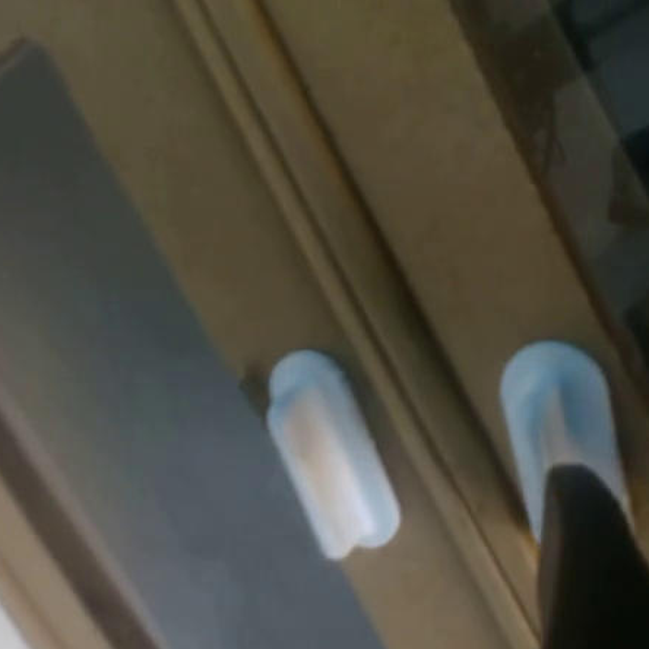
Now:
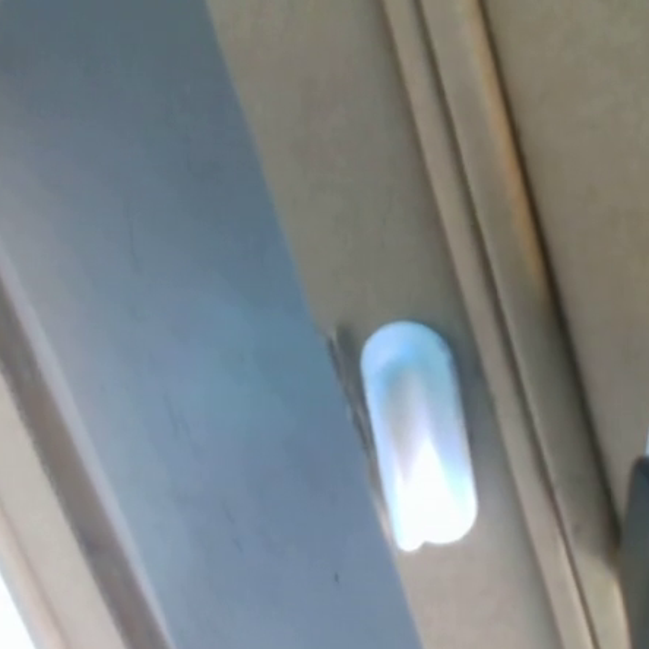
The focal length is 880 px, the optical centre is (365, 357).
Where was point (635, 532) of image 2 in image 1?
on the gripper
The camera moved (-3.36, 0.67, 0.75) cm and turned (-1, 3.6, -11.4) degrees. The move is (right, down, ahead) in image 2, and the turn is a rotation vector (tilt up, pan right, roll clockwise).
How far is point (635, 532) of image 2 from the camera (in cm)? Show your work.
In image 1: it moves with the camera, so can't triangulate
Depth by eye ≈ 11.4 cm
